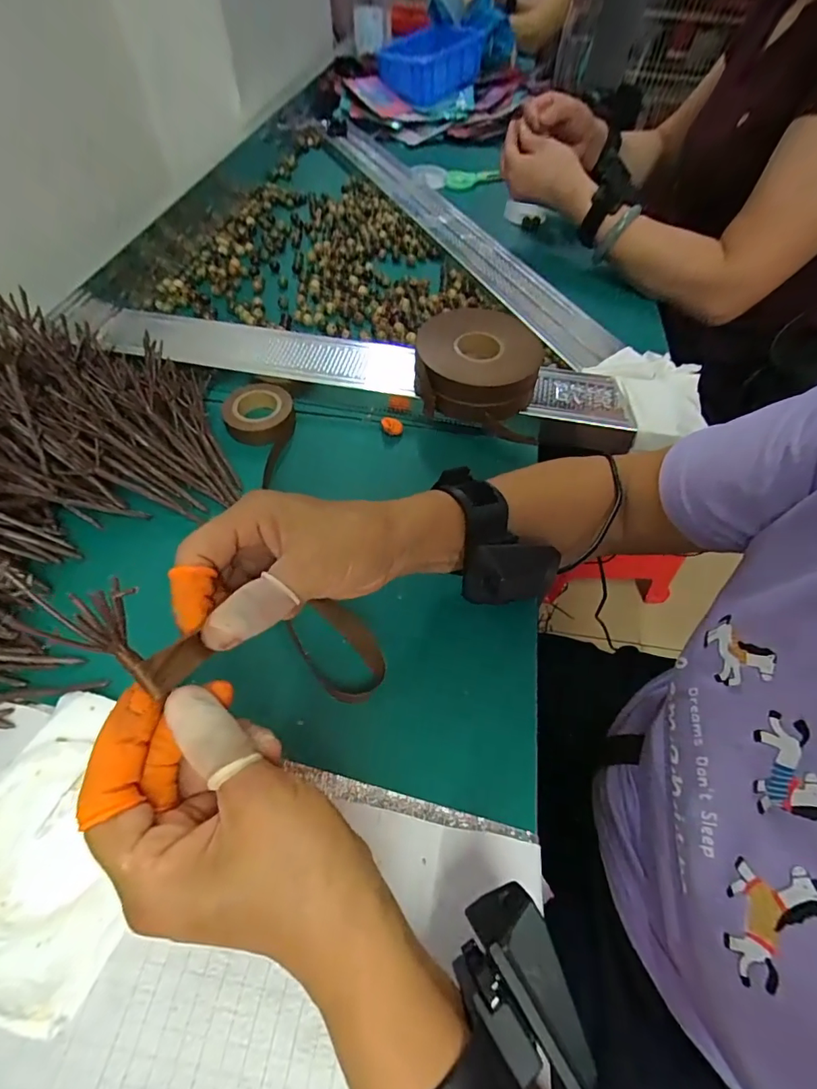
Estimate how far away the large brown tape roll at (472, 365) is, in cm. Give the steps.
Edge pixels: (415, 364), (542, 364)
Physical size ≈ 11.7 cm
Size in the image = 542 − 415 = 127 px
Focal length ≈ 470 px
Depth = focal length × physical size / size in the image = 470 × 11.7 / 127 = 43.3 cm
